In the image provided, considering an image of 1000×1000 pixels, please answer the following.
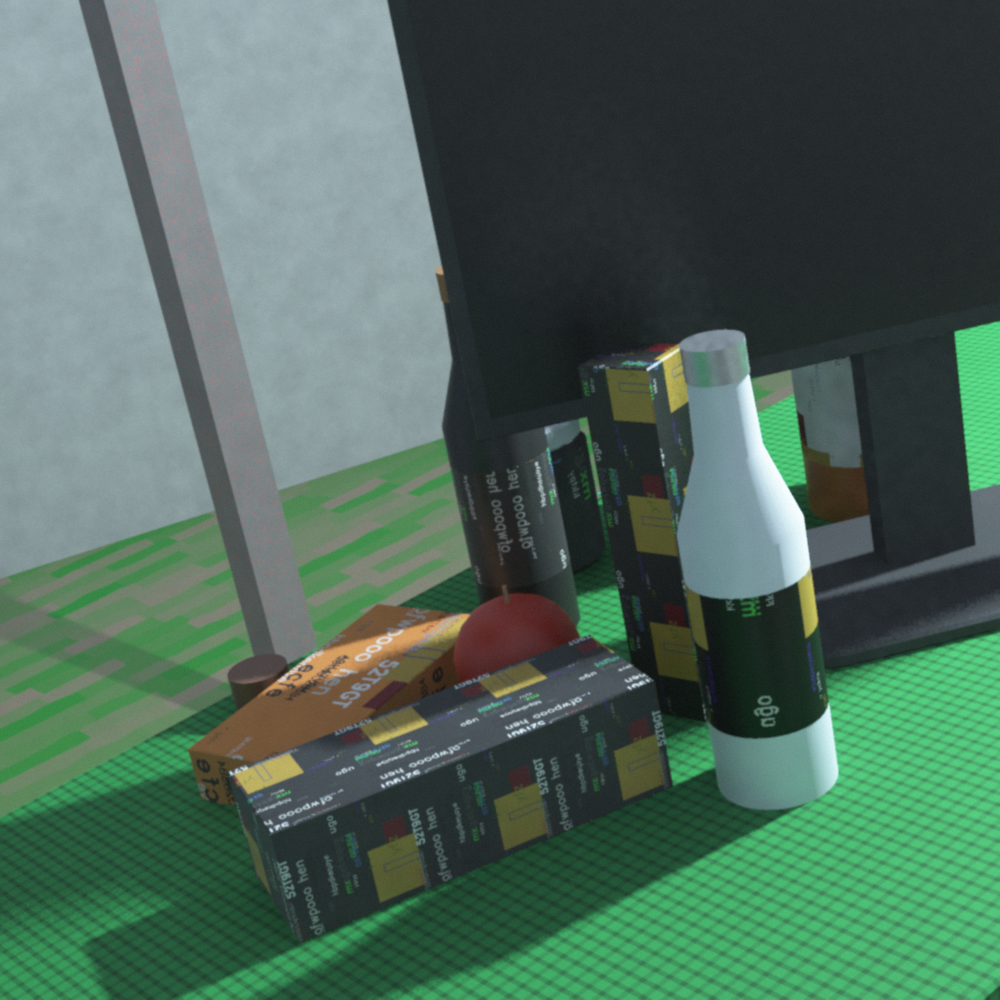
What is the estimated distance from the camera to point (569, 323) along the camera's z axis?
982mm

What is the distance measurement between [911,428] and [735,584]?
264 millimetres

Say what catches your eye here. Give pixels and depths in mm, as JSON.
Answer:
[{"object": "bottle", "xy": [750, 594], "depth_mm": 831}]

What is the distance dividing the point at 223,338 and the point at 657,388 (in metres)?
1.750

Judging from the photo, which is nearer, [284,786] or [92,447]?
[284,786]

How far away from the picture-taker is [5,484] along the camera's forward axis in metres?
3.668

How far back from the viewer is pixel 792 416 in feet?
4.477

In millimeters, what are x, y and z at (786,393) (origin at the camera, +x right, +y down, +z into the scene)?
(614, -228, 3858)

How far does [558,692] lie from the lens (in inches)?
35.26

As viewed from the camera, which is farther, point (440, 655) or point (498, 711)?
point (440, 655)

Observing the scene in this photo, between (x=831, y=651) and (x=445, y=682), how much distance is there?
21.8 centimetres

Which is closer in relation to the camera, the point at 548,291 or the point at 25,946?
the point at 25,946

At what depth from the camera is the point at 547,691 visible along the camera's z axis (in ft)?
2.949

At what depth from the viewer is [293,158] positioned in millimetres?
3706

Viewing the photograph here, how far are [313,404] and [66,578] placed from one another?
64.1 centimetres

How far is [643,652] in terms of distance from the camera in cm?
97.0

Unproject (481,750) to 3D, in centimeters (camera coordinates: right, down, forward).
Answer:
(-0.9, 11.9, 85.7)

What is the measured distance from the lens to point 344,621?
3200 millimetres
